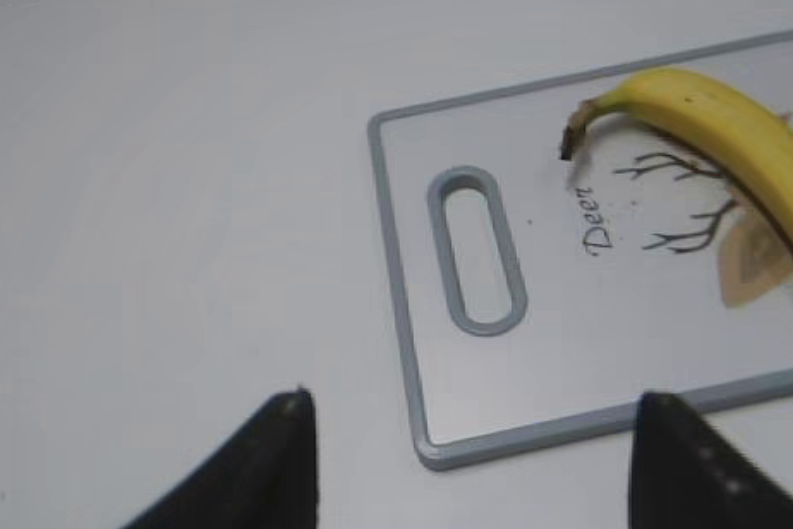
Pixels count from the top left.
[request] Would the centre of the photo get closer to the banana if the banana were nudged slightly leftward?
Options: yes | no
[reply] yes
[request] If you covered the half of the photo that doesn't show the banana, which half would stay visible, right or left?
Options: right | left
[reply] right
